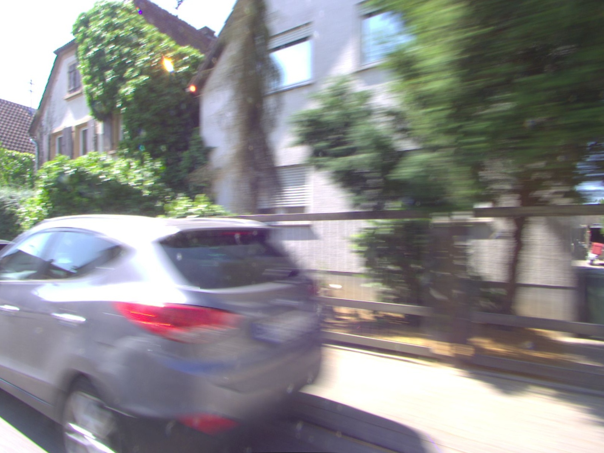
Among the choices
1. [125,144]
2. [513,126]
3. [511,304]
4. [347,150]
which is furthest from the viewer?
[125,144]

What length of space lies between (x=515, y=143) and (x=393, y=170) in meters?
1.31

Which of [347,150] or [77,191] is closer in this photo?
[347,150]

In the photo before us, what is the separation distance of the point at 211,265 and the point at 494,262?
203 inches

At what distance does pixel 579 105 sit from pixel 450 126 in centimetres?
98

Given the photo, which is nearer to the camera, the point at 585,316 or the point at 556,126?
the point at 556,126

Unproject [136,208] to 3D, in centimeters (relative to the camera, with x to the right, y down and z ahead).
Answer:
(-346, -37, 767)

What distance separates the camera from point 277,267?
2.49 m

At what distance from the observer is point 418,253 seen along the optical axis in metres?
5.51

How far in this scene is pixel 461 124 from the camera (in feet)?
12.0

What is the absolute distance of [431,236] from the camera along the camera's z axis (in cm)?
535

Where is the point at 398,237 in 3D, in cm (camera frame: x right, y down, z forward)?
(140, 15, 543)

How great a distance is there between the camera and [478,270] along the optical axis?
4110 mm

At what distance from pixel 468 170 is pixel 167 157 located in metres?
8.25

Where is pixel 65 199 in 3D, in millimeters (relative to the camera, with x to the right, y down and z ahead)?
(-4629, -508, 7132)

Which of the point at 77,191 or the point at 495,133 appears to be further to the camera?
the point at 77,191

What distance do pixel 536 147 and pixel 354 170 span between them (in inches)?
75.0

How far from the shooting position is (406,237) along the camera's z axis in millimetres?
5505

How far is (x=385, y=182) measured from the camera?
14.5 feet

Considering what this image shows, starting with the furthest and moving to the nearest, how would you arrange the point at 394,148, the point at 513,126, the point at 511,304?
the point at 511,304 → the point at 394,148 → the point at 513,126

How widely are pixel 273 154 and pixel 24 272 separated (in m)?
4.39

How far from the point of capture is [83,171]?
23.7 feet

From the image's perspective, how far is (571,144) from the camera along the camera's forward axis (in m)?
3.00
